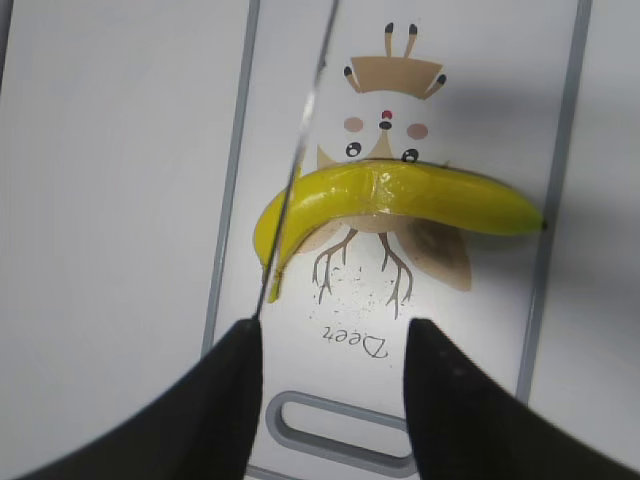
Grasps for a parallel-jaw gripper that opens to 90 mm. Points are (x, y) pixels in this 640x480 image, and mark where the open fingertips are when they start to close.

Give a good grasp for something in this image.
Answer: [[354, 147], [380, 233]]

